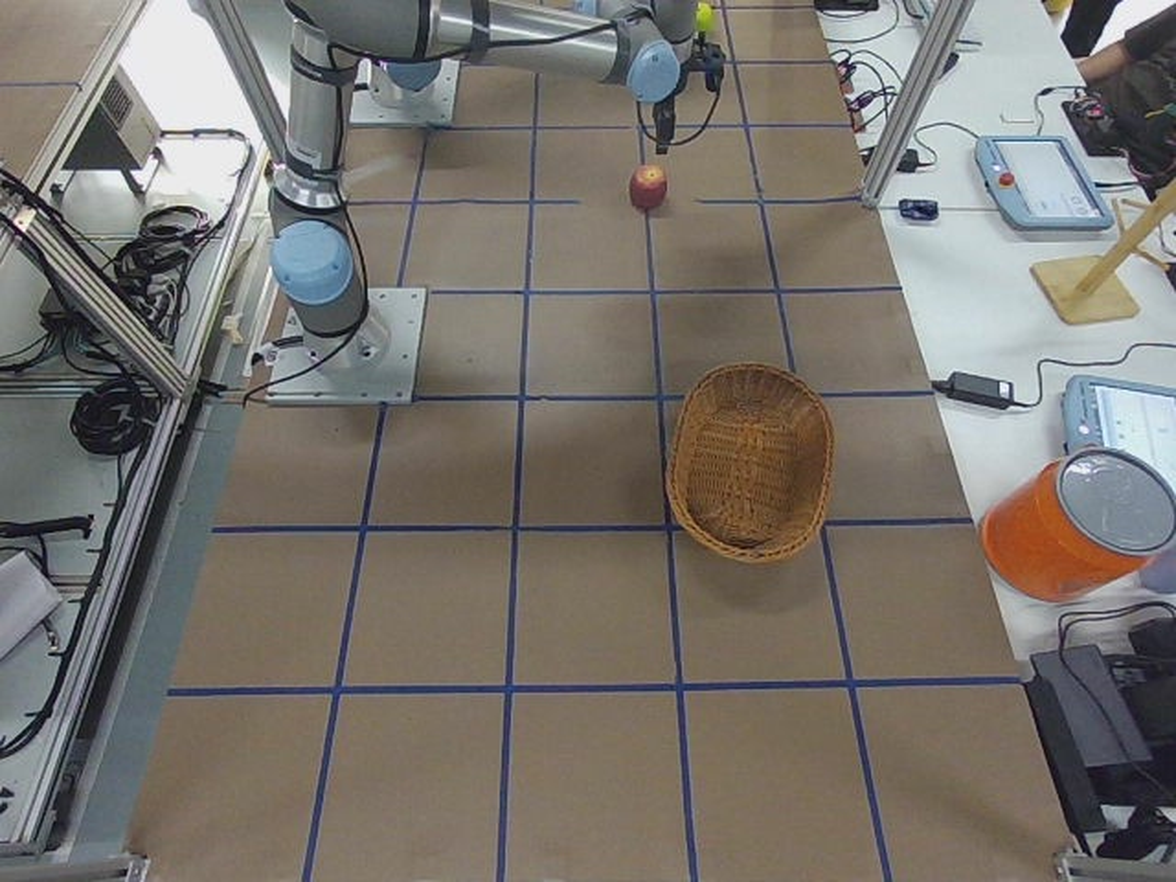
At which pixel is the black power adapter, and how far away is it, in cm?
(965, 388), 125.3 cm
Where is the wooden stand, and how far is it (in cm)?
(1090, 289), 136.4 cm
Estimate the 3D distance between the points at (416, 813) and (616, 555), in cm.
43.3
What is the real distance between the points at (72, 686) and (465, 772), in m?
1.246
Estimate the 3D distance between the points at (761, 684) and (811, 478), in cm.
31.3
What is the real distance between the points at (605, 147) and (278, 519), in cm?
102.9
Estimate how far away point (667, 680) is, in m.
0.951
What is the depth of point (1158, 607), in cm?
105.9
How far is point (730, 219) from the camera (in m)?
1.392
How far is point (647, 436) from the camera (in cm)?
114.2
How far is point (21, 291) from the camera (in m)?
2.161
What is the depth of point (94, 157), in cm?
224.3
